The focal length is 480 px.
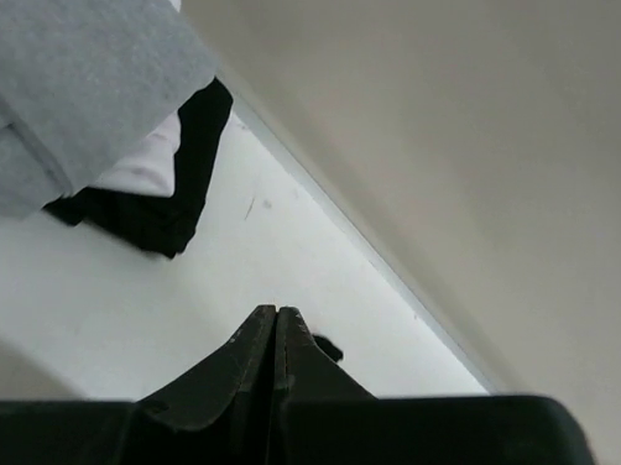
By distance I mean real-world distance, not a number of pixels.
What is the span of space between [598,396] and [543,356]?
8.2 centimetres

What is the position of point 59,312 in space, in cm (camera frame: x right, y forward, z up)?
(-15.5, 28.7, -4.9)

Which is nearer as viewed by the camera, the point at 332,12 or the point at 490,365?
the point at 332,12

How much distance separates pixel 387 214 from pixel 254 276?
164 mm

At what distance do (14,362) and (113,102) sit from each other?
16.0 cm

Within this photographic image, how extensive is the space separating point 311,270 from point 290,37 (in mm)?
199

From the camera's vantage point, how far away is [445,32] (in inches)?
13.86

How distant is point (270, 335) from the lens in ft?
0.377

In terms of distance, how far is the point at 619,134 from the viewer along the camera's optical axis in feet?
1.148

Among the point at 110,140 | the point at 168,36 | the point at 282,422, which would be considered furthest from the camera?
the point at 168,36

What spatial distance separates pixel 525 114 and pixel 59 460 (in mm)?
393

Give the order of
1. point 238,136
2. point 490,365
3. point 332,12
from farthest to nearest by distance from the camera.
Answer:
point 490,365 > point 238,136 > point 332,12

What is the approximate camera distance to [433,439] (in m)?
0.031

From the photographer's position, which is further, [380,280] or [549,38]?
[380,280]

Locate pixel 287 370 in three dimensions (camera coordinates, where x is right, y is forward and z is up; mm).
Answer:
(-4, 91, -26)

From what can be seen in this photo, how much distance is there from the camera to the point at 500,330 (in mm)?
536

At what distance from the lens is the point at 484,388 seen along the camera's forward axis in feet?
1.916

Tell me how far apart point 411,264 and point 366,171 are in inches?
4.74

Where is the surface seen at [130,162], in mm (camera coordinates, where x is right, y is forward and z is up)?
(-112, 297, 43)

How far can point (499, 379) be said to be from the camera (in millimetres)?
596

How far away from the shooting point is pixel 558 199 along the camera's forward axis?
1.317 ft

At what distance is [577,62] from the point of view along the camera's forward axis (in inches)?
13.03

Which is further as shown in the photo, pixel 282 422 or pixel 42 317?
pixel 42 317
